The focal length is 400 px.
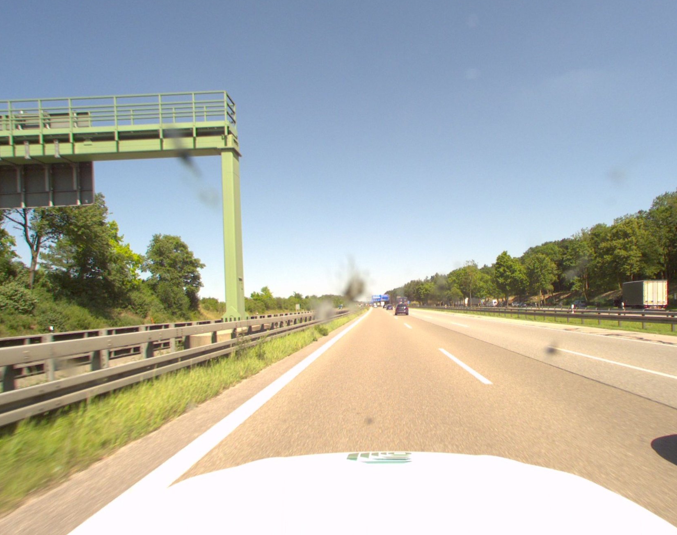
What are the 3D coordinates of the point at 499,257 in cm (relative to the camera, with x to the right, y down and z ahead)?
(2916, -181, 6931)

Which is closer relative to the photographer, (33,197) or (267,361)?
(267,361)

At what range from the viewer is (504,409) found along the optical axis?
519 cm

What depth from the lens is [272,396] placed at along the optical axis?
6.46 m

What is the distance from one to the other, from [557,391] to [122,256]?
48364mm

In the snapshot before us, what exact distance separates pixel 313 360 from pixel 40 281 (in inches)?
1460

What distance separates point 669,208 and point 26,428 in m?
91.4

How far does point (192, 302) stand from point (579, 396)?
6429 cm

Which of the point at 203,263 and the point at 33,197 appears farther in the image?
the point at 203,263

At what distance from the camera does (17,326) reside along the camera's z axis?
31.1 meters

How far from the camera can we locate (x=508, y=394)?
5989 mm

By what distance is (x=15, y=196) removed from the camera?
15.8 metres

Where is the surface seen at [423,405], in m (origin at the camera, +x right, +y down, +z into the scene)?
(1.23, 1.95, 5.46)

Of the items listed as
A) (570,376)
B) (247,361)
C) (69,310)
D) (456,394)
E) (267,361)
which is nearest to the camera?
(456,394)

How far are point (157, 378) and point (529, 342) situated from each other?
12.2 meters

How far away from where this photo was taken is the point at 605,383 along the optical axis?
6515 mm

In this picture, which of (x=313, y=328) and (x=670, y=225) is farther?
(x=670, y=225)

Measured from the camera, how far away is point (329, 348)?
13.5m

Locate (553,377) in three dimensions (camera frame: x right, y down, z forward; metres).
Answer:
(4.17, 2.09, 7.18)

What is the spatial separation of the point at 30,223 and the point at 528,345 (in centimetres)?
4469

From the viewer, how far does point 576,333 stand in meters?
16.7

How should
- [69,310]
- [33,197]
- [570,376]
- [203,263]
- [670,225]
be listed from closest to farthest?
[570,376] < [33,197] < [69,310] < [203,263] < [670,225]

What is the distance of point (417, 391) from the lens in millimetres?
6475
